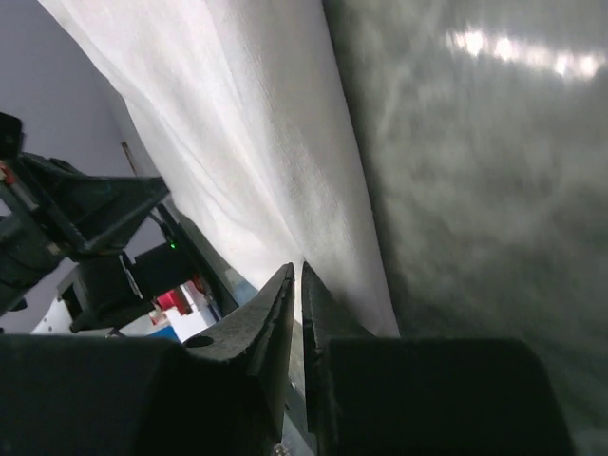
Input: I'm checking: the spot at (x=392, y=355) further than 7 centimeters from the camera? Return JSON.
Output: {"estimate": false}
